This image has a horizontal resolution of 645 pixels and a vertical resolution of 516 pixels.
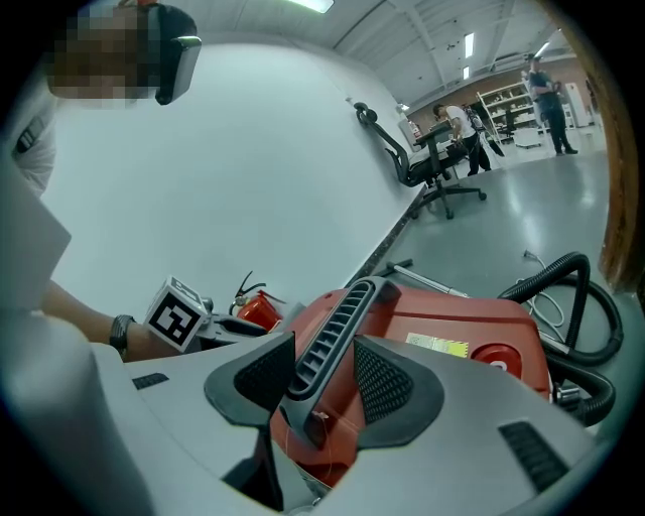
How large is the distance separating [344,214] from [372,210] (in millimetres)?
290

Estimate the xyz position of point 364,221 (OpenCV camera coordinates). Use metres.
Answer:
(0.268, -0.258, 0.988)

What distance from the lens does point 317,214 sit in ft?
2.570

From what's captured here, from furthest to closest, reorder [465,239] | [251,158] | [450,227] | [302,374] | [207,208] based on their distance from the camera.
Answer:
[450,227] > [465,239] > [251,158] > [207,208] > [302,374]

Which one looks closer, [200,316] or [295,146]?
[200,316]

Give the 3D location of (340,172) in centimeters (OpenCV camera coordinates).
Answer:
(10.1, -55.5, 89.4)

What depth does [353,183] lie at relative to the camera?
0.954 meters

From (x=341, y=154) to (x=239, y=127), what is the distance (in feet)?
2.122

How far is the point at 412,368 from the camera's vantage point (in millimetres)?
56

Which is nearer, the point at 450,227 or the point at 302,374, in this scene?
the point at 302,374

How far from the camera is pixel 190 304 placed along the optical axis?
0.147 metres

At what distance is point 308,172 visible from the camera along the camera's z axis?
0.766m

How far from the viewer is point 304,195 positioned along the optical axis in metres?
0.746

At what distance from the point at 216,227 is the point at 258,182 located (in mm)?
272

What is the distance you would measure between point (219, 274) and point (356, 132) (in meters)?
1.400

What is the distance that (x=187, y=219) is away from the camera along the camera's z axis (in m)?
0.453

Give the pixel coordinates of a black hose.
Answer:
(578,300)

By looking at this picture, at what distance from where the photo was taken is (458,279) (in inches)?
21.62
